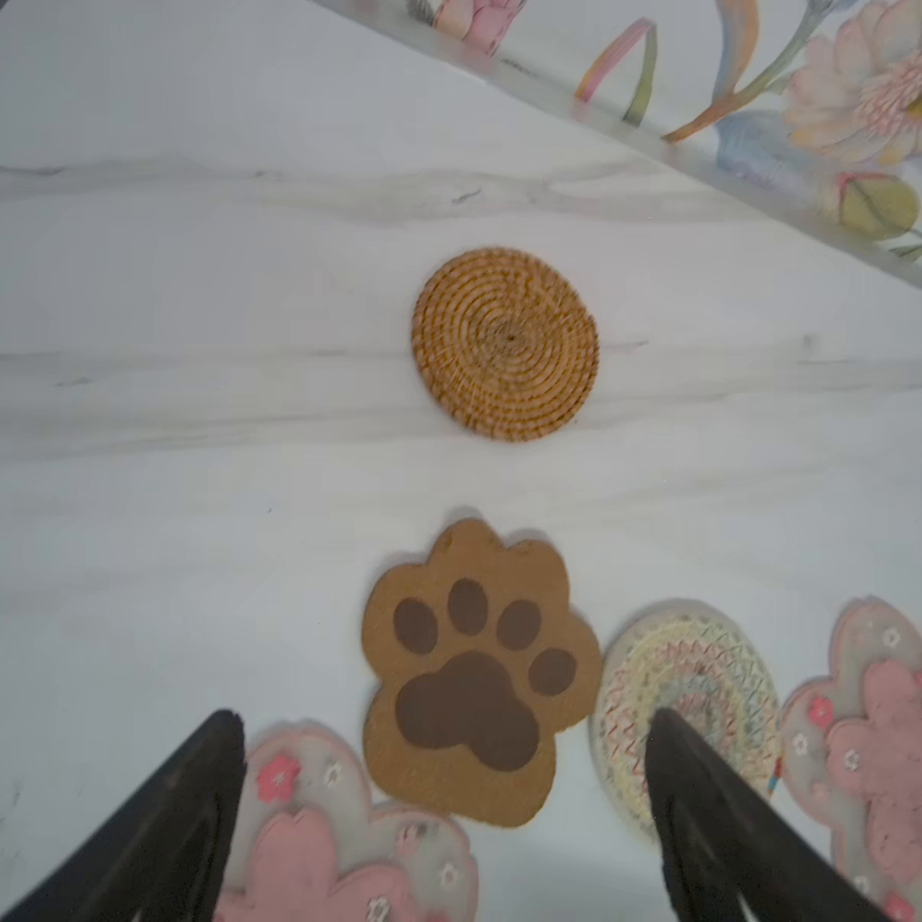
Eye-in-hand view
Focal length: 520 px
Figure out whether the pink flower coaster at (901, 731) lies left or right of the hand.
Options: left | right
right
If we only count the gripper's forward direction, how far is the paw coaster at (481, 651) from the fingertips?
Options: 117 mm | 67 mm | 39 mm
117 mm
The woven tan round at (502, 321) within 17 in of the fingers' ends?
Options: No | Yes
Yes
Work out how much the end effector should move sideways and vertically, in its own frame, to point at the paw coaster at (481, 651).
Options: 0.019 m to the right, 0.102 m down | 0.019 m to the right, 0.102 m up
0.019 m to the right, 0.102 m down
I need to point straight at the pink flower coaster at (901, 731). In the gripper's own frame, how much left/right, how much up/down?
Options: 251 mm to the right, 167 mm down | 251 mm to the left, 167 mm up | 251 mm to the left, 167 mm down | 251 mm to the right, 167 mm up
251 mm to the right, 167 mm down
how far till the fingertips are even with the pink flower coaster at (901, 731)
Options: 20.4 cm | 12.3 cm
12.3 cm
